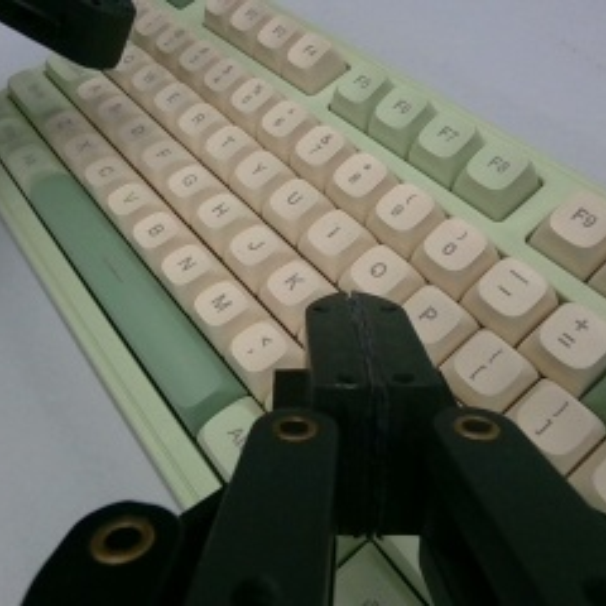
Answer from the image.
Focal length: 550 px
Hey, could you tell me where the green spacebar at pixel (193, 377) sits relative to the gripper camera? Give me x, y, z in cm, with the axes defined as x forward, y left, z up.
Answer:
(14.5, 2.9, -2.0)
